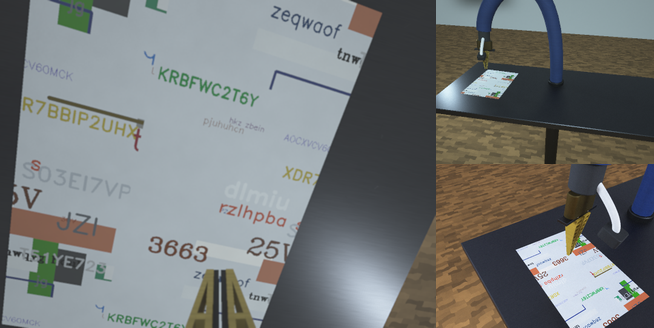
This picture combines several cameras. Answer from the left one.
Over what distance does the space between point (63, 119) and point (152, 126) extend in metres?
0.058

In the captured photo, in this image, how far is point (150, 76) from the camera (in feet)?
0.511

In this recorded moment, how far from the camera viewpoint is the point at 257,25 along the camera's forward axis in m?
0.153

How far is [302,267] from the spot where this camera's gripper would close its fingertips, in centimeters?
12.5

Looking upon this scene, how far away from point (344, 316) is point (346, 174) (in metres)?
0.136

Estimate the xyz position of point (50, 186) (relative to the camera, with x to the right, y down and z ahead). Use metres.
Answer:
(-0.118, 0.016, 0.169)

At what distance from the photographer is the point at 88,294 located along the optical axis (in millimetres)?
193

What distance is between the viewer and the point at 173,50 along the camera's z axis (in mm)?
153

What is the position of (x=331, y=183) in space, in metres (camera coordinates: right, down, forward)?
(0.087, 0.015, 0.184)

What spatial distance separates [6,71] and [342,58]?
21.6cm

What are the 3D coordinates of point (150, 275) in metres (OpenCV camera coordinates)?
(-0.054, 0.089, 0.192)

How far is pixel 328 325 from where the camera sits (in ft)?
0.717

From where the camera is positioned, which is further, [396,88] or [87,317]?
[87,317]

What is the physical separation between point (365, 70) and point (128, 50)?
15.8 centimetres

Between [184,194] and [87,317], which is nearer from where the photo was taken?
[184,194]

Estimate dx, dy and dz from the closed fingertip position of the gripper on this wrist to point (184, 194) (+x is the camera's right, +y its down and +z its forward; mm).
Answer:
(-25, -26, 72)

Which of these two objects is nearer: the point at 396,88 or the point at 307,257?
the point at 396,88

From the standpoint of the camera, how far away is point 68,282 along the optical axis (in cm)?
18.9

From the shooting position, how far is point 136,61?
0.153 m

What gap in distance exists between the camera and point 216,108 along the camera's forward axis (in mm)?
164

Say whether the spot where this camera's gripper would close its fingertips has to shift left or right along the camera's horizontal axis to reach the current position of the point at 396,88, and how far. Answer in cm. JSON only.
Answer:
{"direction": "right", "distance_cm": 12.5}

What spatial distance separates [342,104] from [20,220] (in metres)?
0.245

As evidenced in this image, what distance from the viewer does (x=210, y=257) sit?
192 mm

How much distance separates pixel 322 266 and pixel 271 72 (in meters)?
0.161

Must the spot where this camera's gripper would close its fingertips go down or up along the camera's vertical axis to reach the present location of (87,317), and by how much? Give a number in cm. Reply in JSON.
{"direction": "down", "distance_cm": 7.8}
